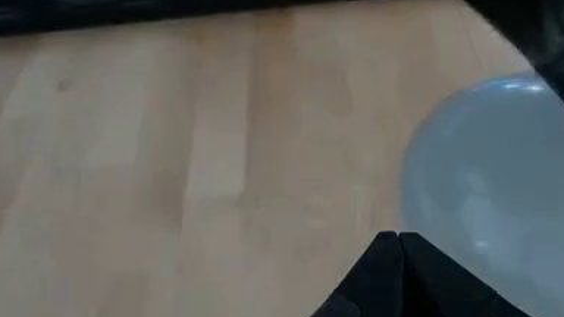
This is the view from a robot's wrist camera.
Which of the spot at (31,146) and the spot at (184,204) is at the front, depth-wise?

The spot at (184,204).

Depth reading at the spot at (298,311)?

28.5 centimetres.

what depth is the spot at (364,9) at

47.5 centimetres.

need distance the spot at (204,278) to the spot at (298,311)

6.5 centimetres.

